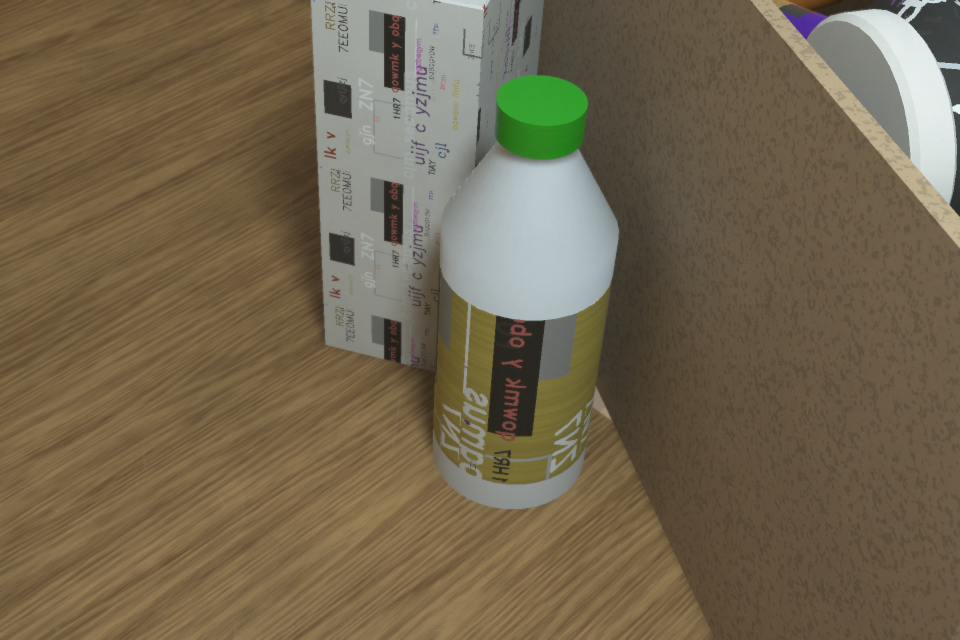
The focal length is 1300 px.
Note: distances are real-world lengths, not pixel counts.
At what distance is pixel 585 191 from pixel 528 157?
0.088 feet

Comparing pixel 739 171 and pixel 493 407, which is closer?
pixel 739 171

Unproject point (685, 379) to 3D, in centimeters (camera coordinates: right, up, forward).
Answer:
(7.4, -2.1, 46.4)

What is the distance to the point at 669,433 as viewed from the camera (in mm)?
488

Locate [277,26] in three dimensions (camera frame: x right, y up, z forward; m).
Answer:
(-0.122, 0.177, 0.780)

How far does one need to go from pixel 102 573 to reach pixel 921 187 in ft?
1.069

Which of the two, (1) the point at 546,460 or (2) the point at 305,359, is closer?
(1) the point at 546,460

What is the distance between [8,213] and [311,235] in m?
0.149

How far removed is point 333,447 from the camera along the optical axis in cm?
53.4

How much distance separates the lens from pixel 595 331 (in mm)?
468

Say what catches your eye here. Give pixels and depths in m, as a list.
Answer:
- bottle [522,304]: 0.442 m

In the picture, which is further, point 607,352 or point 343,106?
point 607,352

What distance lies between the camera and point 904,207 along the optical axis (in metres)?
0.313

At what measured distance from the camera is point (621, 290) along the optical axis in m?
0.516

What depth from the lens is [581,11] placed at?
1.688ft

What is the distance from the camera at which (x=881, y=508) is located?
344mm

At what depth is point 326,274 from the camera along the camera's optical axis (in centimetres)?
55.0
